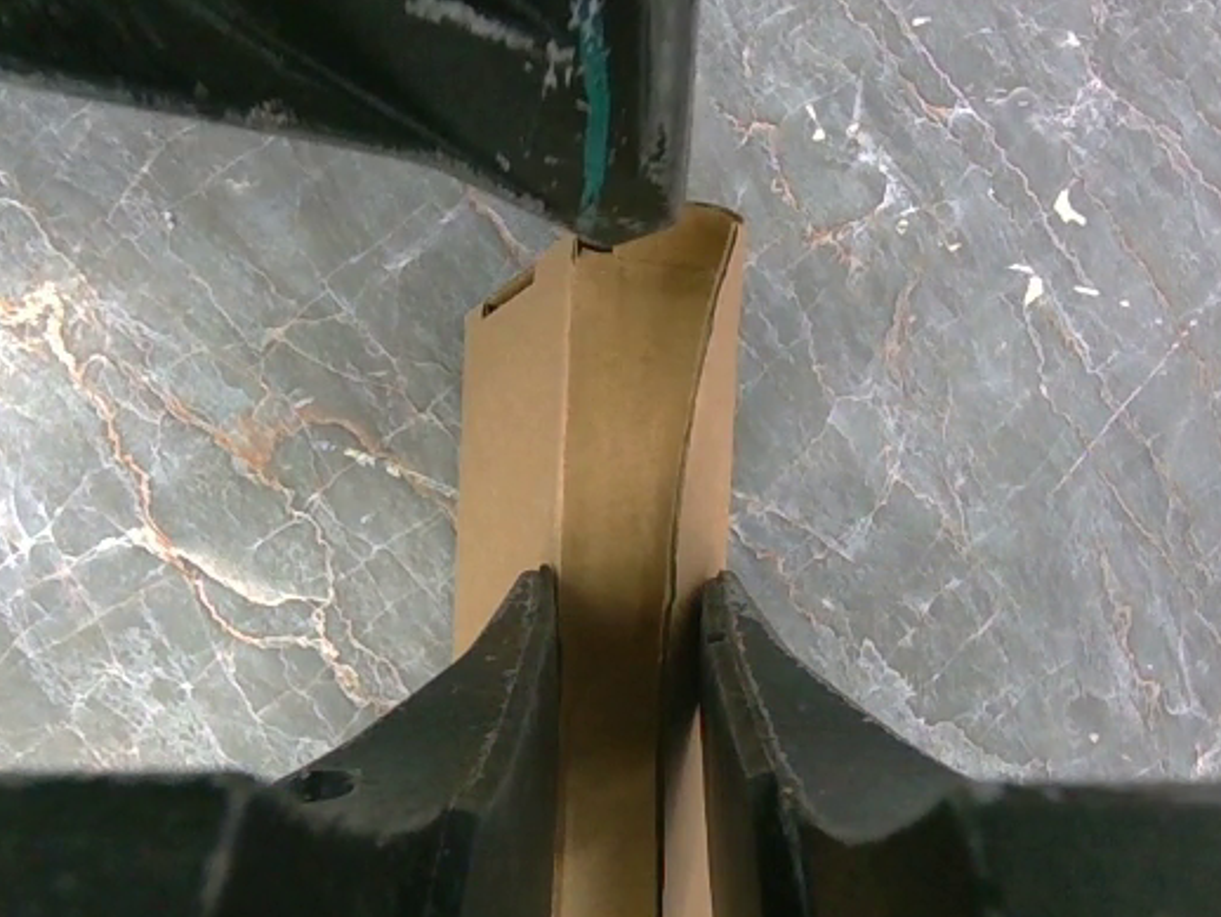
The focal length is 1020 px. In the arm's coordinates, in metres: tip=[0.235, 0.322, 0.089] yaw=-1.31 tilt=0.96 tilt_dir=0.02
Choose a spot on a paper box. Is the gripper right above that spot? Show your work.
Paper box: at (606, 430)
Where the gripper would land: (632, 593)
Gap right in the image: about -0.005 m
Gap up in the image: about 0.023 m
Image right, in the arm's axes = (cos(yaw), sin(yaw)) = (cos(-1.31), sin(-1.31)) = (0.258, -0.966)
Image up, in the arm's axes = (-sin(yaw), cos(yaw)) = (0.966, 0.258)
Move = gap right * image right + gap up * image up = -0.005 * (0.258, -0.966) + 0.023 * (0.966, 0.258) = (0.021, 0.011) m
New position = tip + move = (0.235, 0.322) + (0.021, 0.011) = (0.256, 0.333) m
Distance to move = sqrt(0.021^2 + 0.011^2) = 0.024 m
Lined up (within 0.02 m)? 0.024 >= 0.02, so no
